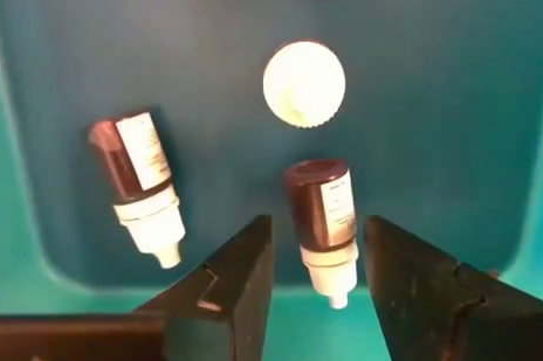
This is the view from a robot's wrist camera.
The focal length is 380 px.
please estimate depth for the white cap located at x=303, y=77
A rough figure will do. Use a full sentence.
The camera's distance to the white cap located at x=303, y=77 comes out to 8 centimeters.
